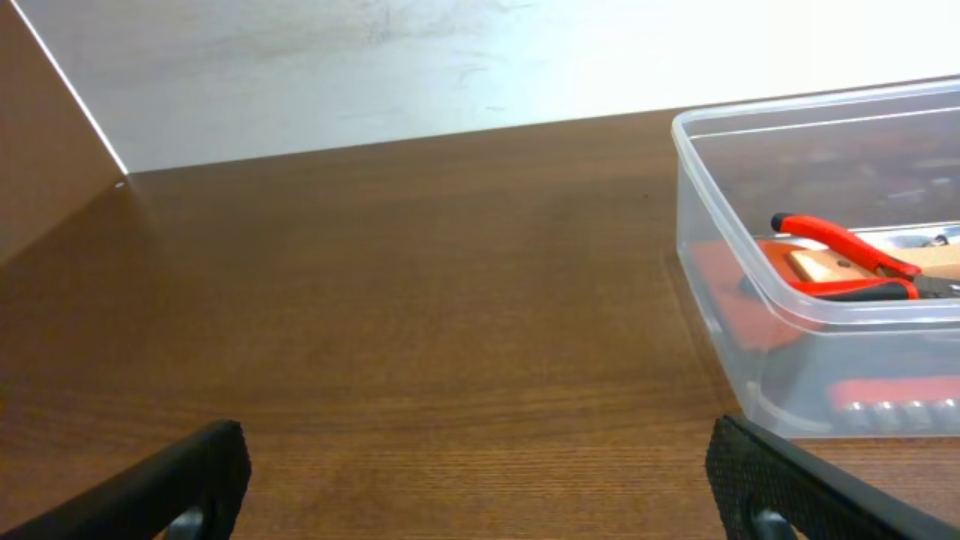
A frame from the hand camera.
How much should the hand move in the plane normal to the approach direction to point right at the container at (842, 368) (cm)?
right 14.7, down 4.9
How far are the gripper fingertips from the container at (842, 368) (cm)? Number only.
17.9
